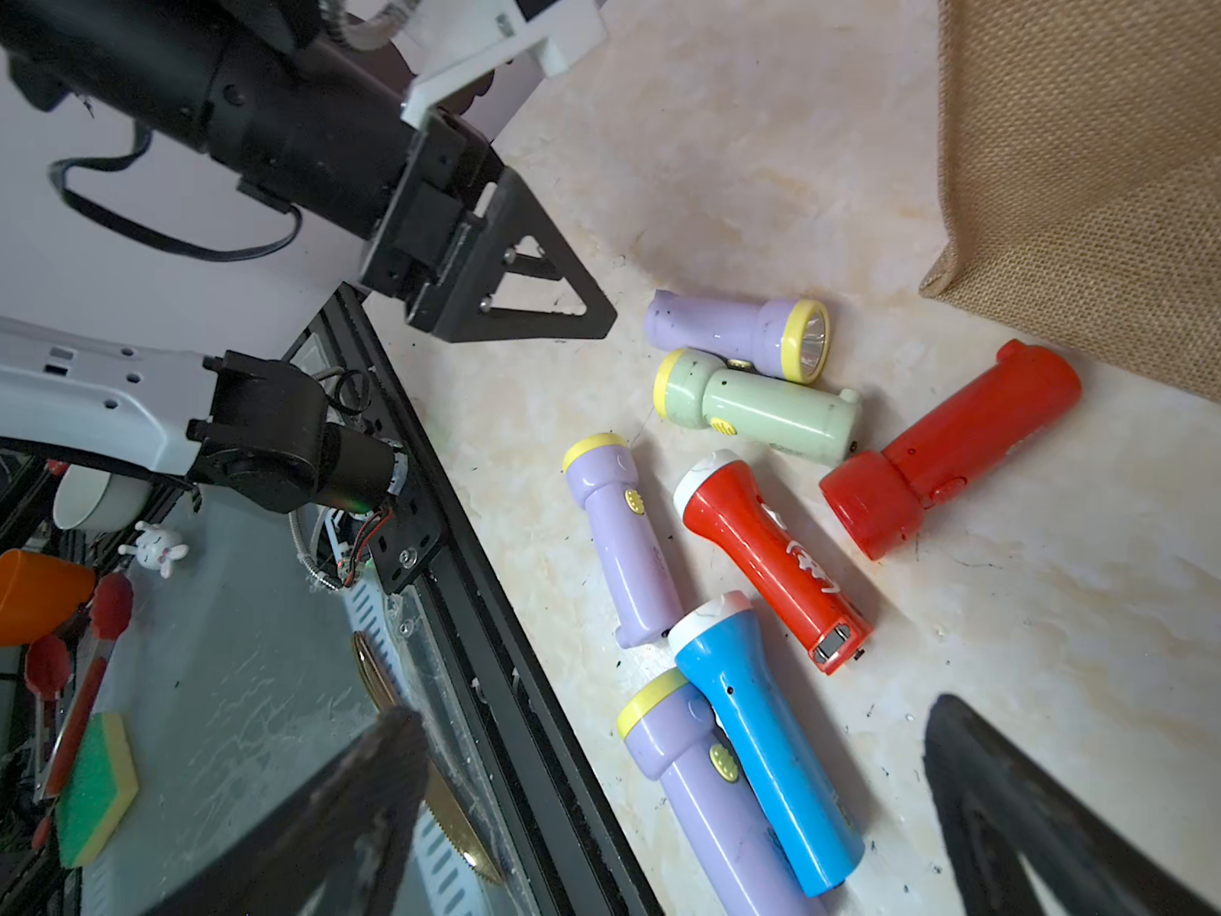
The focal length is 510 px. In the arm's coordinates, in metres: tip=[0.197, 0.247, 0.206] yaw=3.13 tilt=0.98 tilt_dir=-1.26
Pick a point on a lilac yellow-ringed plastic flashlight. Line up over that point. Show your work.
Lilac yellow-ringed plastic flashlight: at (598, 466)
Going straight down, the gripper lands at: (844, 716)
Offset right in the picture ≈ -0.125 m
Offset up in the picture ≈ 0.130 m
Picture right, in the arm's axes = (cos(yaw), sin(yaw)) = (cos(3.13), sin(3.13)) = (-1.000, 0.012)
Picture up, in the arm's axes = (-sin(yaw), cos(yaw)) = (-0.012, -1.000)
Move = offset right × picture right + offset up × picture up = -0.125 × (-1.000, 0.012) + 0.130 × (-0.012, -1.000) = (0.123, -0.132) m
Goal = tip + move = (0.197, 0.247) + (0.123, -0.132) = (0.320, 0.115) m
Length of the move = √(0.123² + (-0.132)²) = 0.180 m
Lined up already (within 0.02 m)? 0.180 ≥ 0.02, so no
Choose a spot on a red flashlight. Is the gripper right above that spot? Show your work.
Red flashlight: at (884, 488)
Going straight down, the gripper lands at: (844, 716)
Offset right in the picture ≈ 0.037 m
Offset up in the picture ≈ 0.091 m
Picture right, in the arm's axes = (cos(yaw), sin(yaw)) = (cos(3.13), sin(3.13)) = (-1.000, 0.012)
Picture up, in the arm's axes = (-sin(yaw), cos(yaw)) = (-0.012, -1.000)
Move = offset right × picture right + offset up × picture up = 0.037 × (-1.000, 0.012) + 0.091 × (-0.012, -1.000) = (-0.038, -0.091) m
Goal = tip + move = (0.197, 0.247) + (-0.038, -0.091) = (0.159, 0.156) m
Length of the move = √((-0.038)² + (-0.091)²) = 0.099 m
Lined up (within 0.02 m)? 0.099 ≥ 0.02, so no
